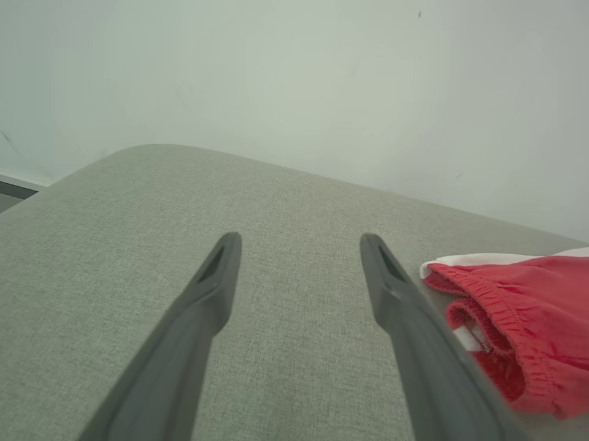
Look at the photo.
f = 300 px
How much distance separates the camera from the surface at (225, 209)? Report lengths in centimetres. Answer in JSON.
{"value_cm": 31.3}
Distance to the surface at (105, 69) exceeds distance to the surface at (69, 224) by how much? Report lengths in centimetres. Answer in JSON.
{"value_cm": 33.2}
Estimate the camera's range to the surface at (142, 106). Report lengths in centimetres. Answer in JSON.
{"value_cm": 62.9}
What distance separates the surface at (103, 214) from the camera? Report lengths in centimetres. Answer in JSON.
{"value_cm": 28.4}
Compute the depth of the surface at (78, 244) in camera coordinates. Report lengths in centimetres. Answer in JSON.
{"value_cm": 24.5}
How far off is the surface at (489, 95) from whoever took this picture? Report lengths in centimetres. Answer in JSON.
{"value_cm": 53.0}
